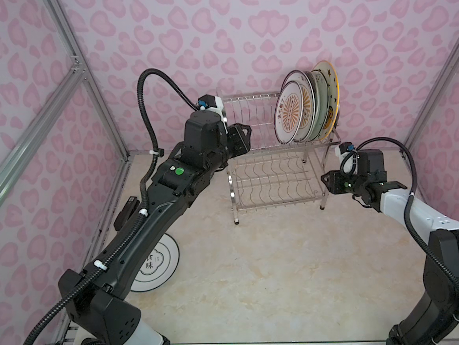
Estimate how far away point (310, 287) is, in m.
0.880
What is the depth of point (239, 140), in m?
0.634
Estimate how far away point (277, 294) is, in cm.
86.8
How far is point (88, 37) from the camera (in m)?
0.906
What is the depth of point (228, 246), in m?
0.965
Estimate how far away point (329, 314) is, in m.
0.829
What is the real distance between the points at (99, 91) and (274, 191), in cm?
70.8
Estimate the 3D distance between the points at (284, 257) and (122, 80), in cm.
80.7
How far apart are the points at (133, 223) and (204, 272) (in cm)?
50.0
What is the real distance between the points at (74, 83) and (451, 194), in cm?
126.7
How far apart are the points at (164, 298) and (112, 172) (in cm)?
59.2
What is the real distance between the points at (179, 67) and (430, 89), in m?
0.880
